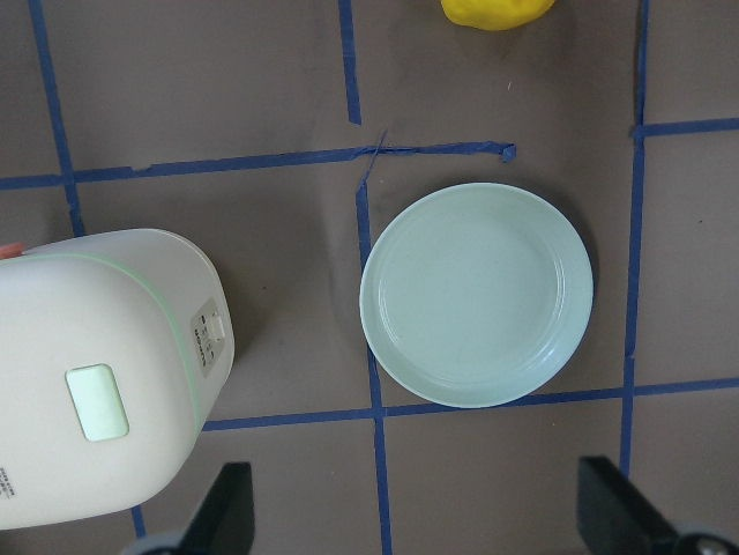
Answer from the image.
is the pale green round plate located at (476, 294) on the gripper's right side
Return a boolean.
True
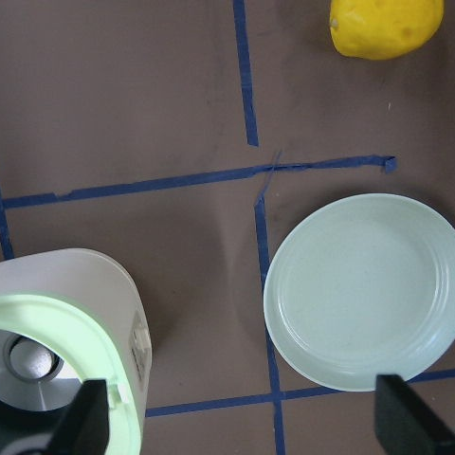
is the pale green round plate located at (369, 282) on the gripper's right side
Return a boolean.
True
